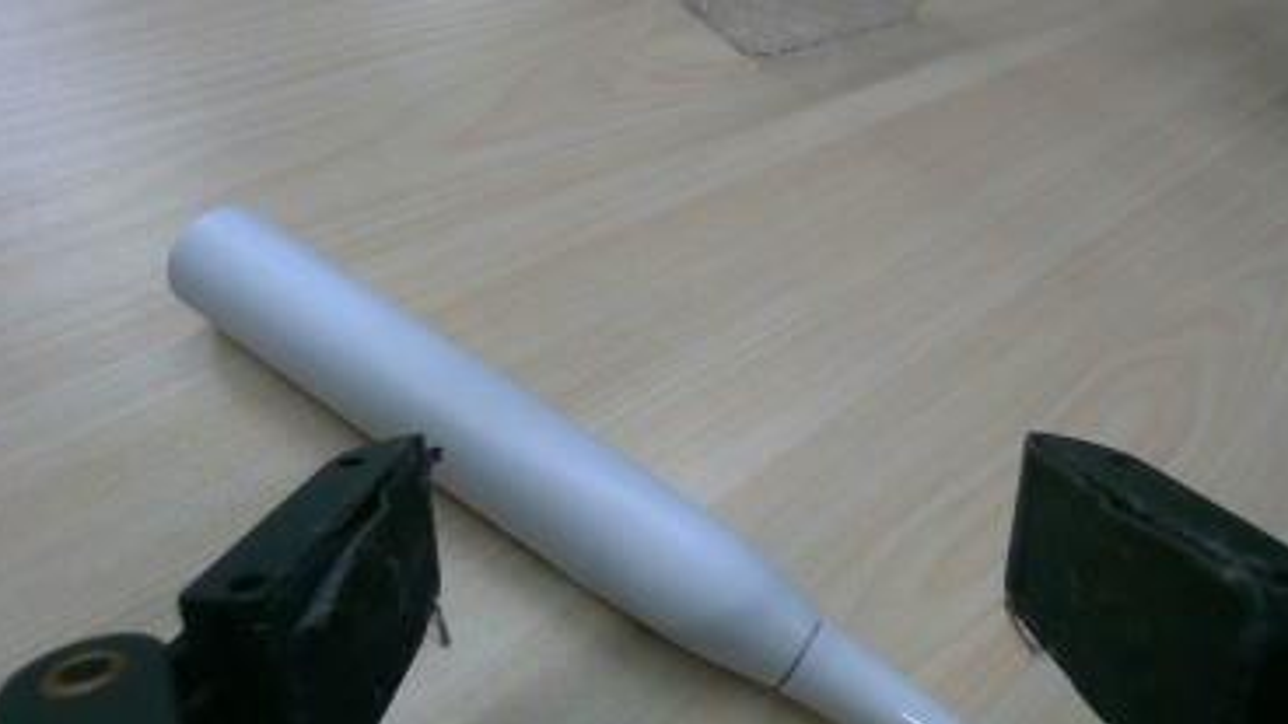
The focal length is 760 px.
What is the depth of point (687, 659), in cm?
14.5
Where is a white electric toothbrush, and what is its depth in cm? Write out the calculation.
Location: (596, 515)
Edges: (600, 592), (668, 490)
Size in pixels = sqrt((668 - 600)^2 + (592 - 490)^2) = 123 px
Actual size: about 2.3 cm
Depth = focal length * actual size / size in pixels = 760 * 2.3 / 123 = 14.2 cm
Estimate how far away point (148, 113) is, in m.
0.208
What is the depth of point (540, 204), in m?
0.215
